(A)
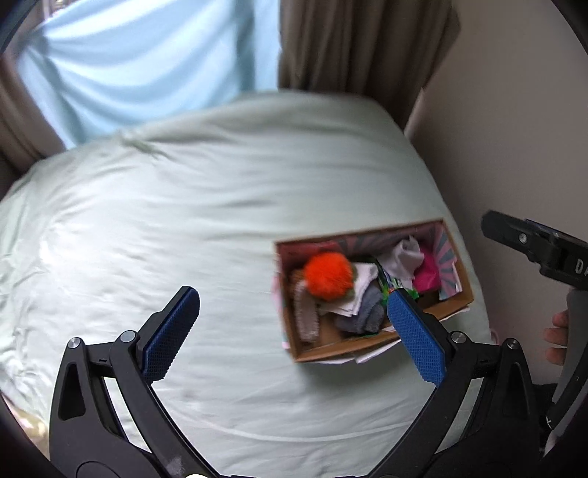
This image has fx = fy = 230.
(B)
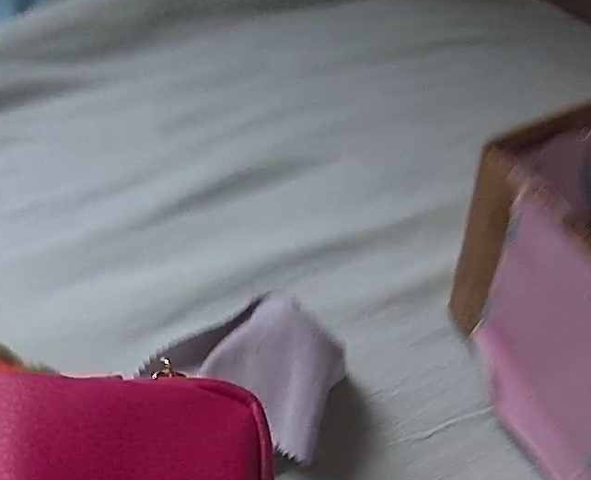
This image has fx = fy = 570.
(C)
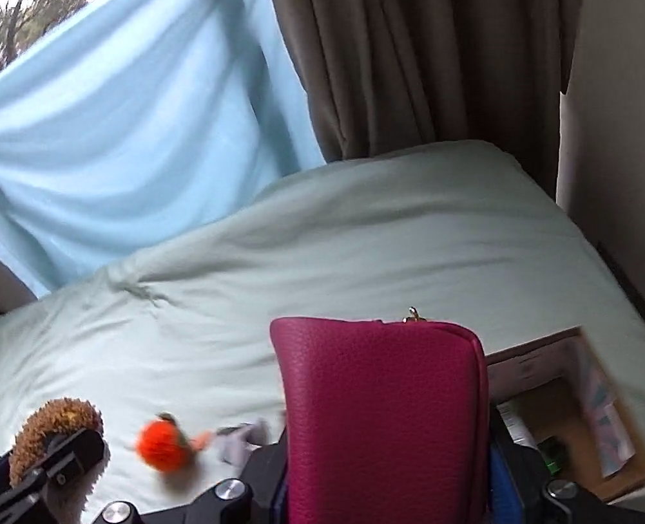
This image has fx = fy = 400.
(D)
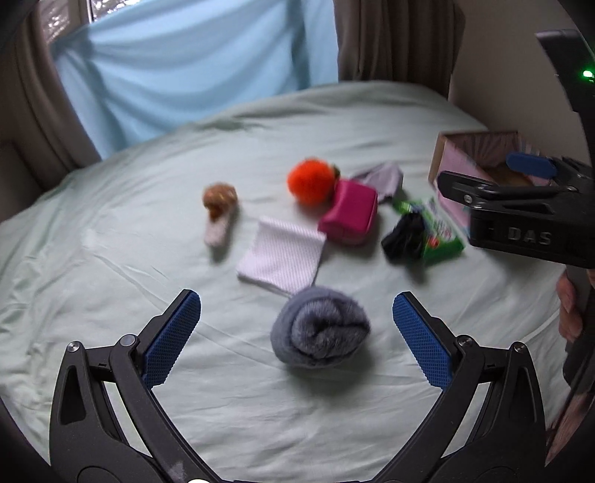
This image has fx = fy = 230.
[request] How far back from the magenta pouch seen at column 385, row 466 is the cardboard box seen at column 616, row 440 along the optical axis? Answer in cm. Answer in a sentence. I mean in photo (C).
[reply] My estimate is 17.9 centimetres.
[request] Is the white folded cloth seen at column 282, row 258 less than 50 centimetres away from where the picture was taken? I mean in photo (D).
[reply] yes
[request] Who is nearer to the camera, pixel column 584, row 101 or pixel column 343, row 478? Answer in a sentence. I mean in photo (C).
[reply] The nearer one is pixel column 343, row 478.
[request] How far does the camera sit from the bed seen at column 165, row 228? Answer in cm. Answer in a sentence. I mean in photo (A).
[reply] The depth is 43.6 centimetres.
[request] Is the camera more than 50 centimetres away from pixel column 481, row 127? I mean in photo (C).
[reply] yes
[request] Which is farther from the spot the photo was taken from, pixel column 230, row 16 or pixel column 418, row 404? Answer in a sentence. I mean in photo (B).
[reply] Pixel column 230, row 16 is the farther one.
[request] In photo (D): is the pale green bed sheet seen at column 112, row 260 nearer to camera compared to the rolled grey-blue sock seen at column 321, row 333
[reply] no
